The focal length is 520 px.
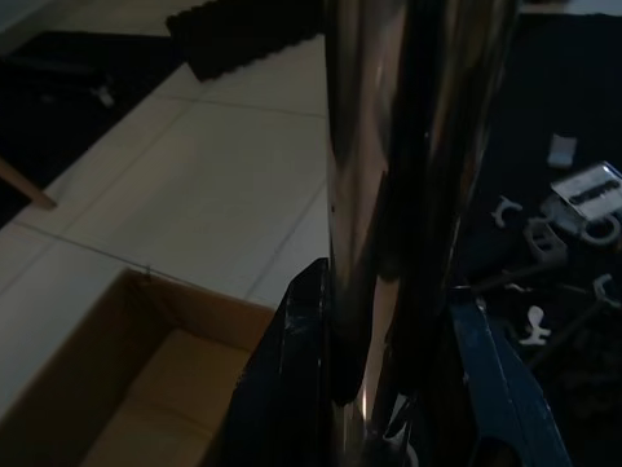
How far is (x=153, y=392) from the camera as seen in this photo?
864 mm

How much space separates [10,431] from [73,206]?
671 mm

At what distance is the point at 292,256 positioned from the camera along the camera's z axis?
0.999 metres

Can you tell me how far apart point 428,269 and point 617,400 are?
0.749 m

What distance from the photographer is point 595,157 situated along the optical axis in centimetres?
97.3

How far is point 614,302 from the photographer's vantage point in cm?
76.2

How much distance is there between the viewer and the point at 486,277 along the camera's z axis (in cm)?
84.3

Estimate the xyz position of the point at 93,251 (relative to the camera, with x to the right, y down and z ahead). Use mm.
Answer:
(-471, 39, 1146)

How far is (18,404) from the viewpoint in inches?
28.42

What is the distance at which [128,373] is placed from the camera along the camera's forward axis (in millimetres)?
875

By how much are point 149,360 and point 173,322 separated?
0.241ft

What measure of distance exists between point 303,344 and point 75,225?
1274mm

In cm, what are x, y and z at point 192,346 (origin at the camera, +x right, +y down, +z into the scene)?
(-20.4, 19.4, 90.7)

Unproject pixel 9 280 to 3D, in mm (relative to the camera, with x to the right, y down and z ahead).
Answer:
(-651, 100, 1148)

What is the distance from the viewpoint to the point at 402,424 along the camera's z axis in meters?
0.090

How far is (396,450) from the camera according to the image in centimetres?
9.6

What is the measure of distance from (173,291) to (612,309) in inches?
26.14

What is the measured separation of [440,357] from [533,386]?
1.5cm
